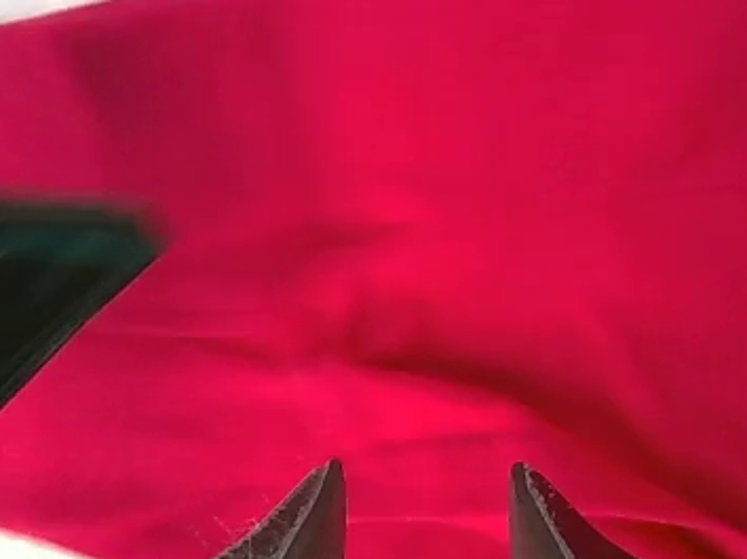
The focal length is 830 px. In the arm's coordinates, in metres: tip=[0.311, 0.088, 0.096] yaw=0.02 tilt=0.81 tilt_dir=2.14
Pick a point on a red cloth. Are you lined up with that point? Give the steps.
Red cloth: pixel (688, 197)
Spot straight below the gripper: (563, 404)
Error right in the image ≈ 0.029 m
Error up in the image ≈ 0.051 m
Image right, in the arm's axes = (cos(yaw), sin(yaw)) = (cos(0.02), sin(0.02)) = (1.000, 0.020)
Image up, in the arm's axes = (-sin(yaw), cos(yaw)) = (-0.020, 1.000)
Move = error right × image right + error up × image up = 0.029 × (1.000, 0.020) + 0.051 × (-0.020, 1.000) = (0.028, 0.052) m
Target = tip + move = (0.311, 0.088) + (0.028, 0.052) = (0.339, 0.140) m
Distance to move = √(0.028² + 0.052²) = 0.059 m
Lined up (within 0.02 m)? 0.059 ≥ 0.02, so no
